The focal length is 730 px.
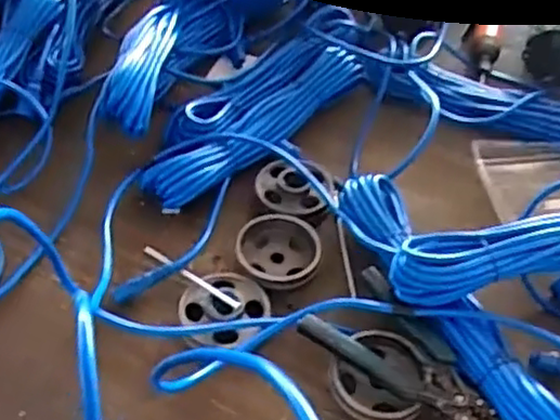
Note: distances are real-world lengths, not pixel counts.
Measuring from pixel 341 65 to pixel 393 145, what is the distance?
5.12 inches

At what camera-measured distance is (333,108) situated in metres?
1.019

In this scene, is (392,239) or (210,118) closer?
(392,239)

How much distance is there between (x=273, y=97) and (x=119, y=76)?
20.3 cm

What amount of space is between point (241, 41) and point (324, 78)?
15.0cm

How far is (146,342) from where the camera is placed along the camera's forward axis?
2.203 feet

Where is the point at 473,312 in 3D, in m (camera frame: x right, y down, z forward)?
(0.189, 0.100, 0.717)

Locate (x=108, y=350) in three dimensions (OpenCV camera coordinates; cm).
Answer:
(-15.6, 12.8, 65.9)

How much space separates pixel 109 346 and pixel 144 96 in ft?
1.066

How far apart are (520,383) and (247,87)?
50.5cm

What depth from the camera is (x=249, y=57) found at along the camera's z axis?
3.385ft

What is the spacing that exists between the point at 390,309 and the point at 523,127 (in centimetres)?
37.0

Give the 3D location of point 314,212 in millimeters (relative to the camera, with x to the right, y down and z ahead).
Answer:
(39, 3, 833)

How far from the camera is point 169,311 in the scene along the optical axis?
75.6 centimetres

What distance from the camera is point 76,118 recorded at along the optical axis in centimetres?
89.2

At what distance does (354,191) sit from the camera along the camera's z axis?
0.805m

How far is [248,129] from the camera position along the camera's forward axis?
0.902 meters

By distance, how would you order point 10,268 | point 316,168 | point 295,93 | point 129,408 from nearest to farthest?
point 129,408 < point 10,268 < point 316,168 < point 295,93

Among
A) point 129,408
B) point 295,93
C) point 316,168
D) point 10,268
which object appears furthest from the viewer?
point 295,93

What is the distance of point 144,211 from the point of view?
85.6cm

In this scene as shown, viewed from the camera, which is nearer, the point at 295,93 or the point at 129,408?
the point at 129,408

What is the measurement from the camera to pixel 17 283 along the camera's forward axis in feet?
2.475

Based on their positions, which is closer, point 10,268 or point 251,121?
point 10,268
